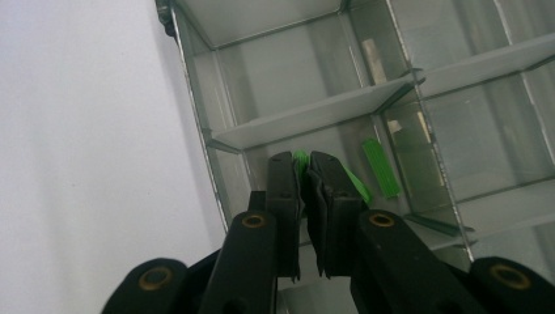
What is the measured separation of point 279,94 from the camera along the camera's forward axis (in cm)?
12.7

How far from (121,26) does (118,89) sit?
0.031 metres

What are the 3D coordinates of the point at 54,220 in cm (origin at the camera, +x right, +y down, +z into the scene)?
(-10.4, 3.0, 13.2)

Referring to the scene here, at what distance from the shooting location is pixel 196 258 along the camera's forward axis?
0.414 feet

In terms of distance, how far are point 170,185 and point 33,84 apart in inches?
3.37

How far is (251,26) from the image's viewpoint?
0.120 meters

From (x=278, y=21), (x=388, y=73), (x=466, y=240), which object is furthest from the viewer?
(x=278, y=21)

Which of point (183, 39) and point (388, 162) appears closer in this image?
point (183, 39)

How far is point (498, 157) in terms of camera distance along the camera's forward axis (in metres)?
0.118

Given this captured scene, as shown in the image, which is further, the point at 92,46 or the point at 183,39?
the point at 92,46

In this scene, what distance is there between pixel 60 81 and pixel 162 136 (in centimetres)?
5.9

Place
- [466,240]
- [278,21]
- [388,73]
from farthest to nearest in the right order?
[278,21]
[388,73]
[466,240]

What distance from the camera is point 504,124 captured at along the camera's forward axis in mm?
119

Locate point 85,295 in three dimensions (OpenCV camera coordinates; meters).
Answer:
(-0.087, 0.063, 0.129)

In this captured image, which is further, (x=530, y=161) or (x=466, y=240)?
(x=530, y=161)

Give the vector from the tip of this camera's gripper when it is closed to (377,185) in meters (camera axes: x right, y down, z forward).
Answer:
(0.034, 0.005, 0.008)

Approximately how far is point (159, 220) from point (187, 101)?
2.20 inches

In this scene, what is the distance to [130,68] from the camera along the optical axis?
0.441 ft

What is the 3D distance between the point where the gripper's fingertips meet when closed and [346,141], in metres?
0.027

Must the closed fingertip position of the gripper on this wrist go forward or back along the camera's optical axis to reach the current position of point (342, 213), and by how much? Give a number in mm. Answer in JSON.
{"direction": "back", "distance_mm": 42}

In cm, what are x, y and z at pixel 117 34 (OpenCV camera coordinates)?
(-7.7, -5.9, 13.6)

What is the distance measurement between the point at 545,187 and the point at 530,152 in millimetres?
18

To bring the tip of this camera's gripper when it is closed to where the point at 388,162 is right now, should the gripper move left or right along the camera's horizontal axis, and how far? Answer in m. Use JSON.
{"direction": "right", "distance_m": 0.037}

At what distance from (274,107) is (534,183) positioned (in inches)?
4.39

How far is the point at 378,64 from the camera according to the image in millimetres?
116

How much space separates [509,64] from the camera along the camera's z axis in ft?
0.327

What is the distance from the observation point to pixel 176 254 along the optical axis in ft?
0.417
